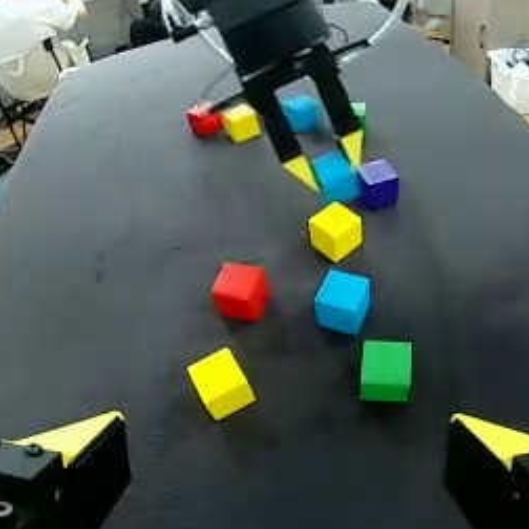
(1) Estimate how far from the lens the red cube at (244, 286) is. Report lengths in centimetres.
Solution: 32
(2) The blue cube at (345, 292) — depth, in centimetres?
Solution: 30
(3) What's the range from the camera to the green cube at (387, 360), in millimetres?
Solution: 261
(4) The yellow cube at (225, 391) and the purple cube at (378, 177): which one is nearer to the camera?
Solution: yellow cube
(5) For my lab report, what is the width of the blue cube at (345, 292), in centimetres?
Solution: 4
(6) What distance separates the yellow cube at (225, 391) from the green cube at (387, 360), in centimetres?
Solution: 10
